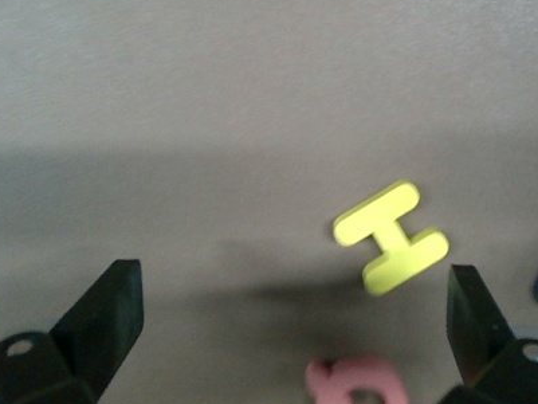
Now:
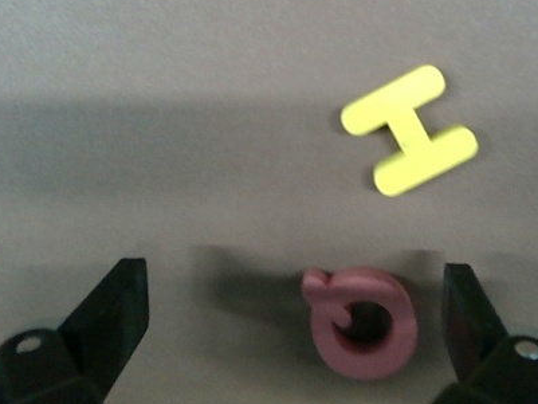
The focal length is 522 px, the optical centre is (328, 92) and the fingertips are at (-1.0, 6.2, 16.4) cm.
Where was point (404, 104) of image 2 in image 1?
[387, 216]
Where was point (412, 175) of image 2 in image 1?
[395, 275]
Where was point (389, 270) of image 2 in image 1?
[381, 355]
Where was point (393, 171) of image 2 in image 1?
[379, 272]
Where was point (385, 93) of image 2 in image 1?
[371, 207]
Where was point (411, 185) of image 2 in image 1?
[395, 284]
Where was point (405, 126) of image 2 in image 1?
[388, 234]
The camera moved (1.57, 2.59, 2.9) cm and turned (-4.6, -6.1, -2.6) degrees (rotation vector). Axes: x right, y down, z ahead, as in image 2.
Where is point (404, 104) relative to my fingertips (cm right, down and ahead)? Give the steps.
In image 1: (387, 216)
Lens distortion: small
With the camera's turn undone = (387, 216) rotated by (4.6, 6.1, 2.6) degrees = (438, 178)
Parallax in y = 178 - 104 = 74 px
Pixels from centre = 178 - 92 = 86 px
Depth = (focal length * move down - pixels from centre * move ahead) / parallax = (522 * 2.59 - 86 * 2.9) / 74 = (1351.98 - 249.4) / 74 = 1102.58 / 74 = 14.9 cm
Right of the camera = (x - centre x) * depth / focal length = (404 - 328) * 14.9 / 522 = 2.2 cm
Down from the camera = (y - centre y) * depth / focal length = (104 - 92) * 14.9 / 522 = 0.3 cm
Offset = (right, down, depth) - fingertips = (2.2, 0.3, 14.9) - (-1.0, 6.2, 16.4) = (3.2, -5.9, -1.5) cm
Between the fingers? no
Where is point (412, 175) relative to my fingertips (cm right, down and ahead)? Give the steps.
In image 1: (395, 275)
Lens distortion: small
With the camera's turn undone = (395, 275) rotated by (4.6, 6.1, 2.6) degrees = (443, 236)
Parallax in y = 236 - 175 = 61 px
Pixels from centre = 236 - 92 = 144 px
Depth = (focal length * move down - pixels from centre * move ahead) / parallax = (522 * 2.59 - 144 * 2.9) / 61 = (1351.98 - 417.6) / 61 = 934.38 / 61 = 15.3 cm
Right of the camera = (x - centre x) * depth / focal length = (412 - 328) * 15.3 / 522 = 2.5 cm
Down from the camera = (y - centre y) * depth / focal length = (175 - 92) * 15.3 / 522 = 2.4 cm
Offset = (right, down, depth) - fingertips = (2.5, 2.4, 15.3) - (-1.0, 6.2, 16.4) = (3.5, -3.8, -1.1) cm
Between the fingers? no
